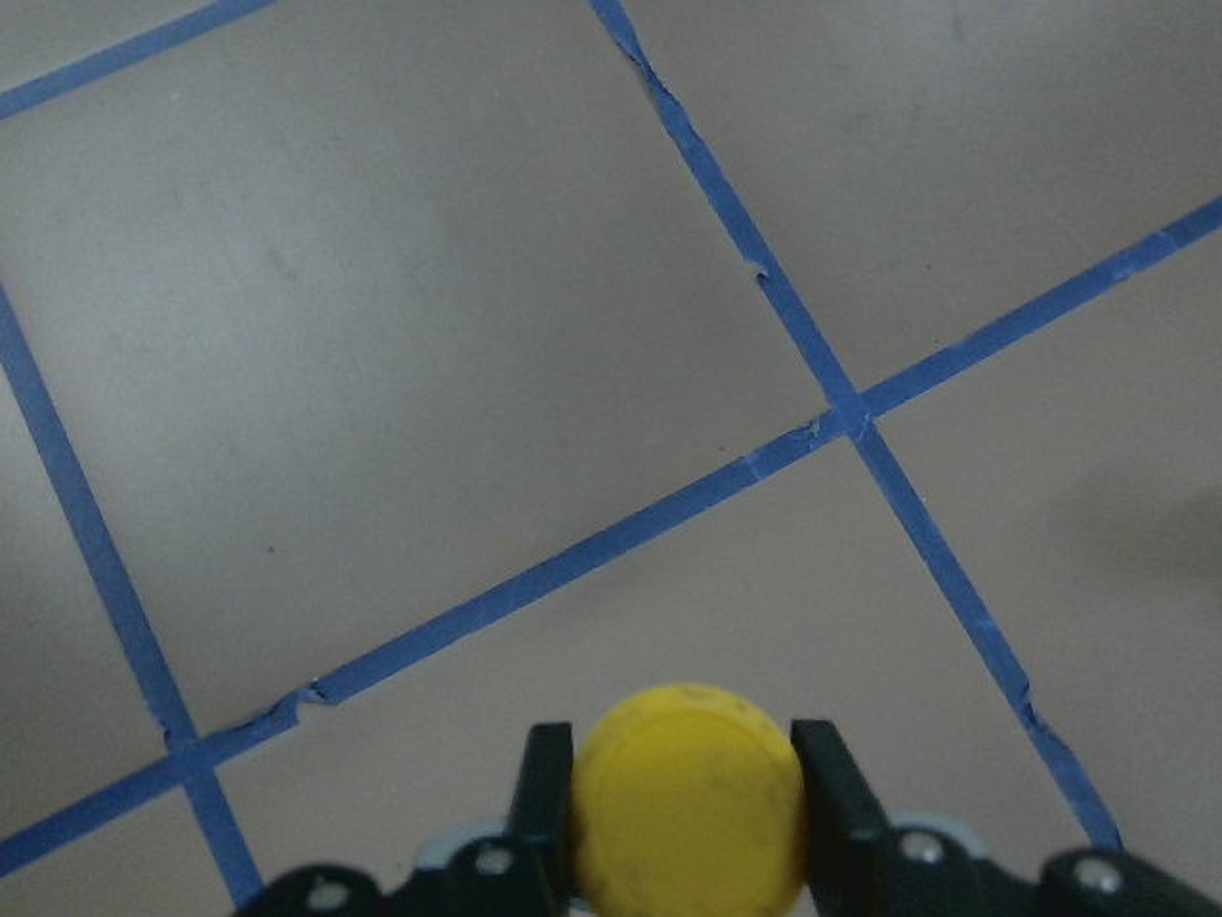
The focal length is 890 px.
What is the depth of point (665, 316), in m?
0.308
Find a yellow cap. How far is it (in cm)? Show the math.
Pixel: (690, 803)
Edges: (573, 800), (802, 800)
Size in pixels = 802 - 573 = 229 px
Actual size ≈ 3.6 cm
Distance = focal length × actual size / size in pixels = 890 × 3.6 / 229 = 14.0 cm
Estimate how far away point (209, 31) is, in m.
0.325
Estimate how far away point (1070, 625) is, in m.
0.291
